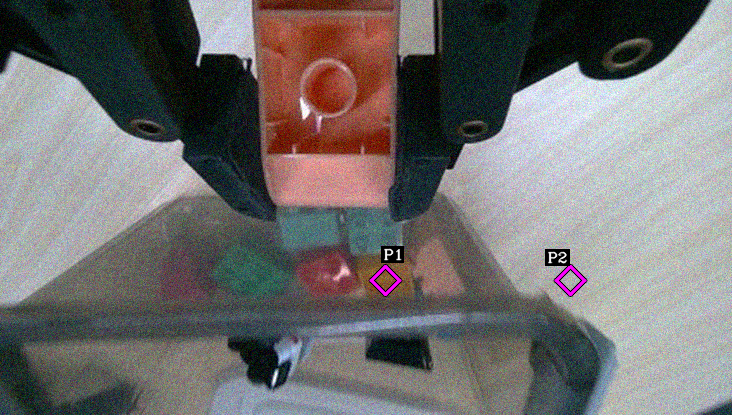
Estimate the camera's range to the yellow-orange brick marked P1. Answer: Around 14.2 centimeters.
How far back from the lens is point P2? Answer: Around 27.1 centimeters.
